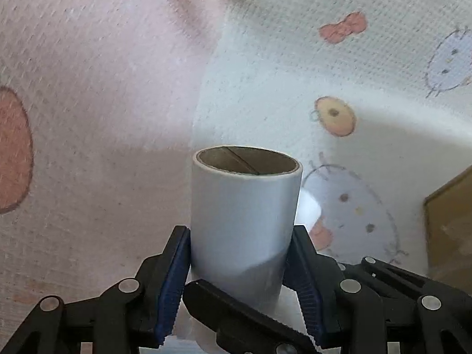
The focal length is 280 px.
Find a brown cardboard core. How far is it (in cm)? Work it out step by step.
Pixel: (235, 159)
Opposite edges: (196, 155), (298, 165)
Size in pixels = √((298 - 196)² + (165 - 155)²) = 102 px
Physical size ≈ 4.0 cm
Depth = focal length · physical size / size in pixels = 280 · 4.0 / 102 = 11.0 cm
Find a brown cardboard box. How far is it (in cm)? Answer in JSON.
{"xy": [457, 241], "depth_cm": 20.8}
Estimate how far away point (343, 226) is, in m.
0.256
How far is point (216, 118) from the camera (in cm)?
29.0
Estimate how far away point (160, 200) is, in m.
0.240
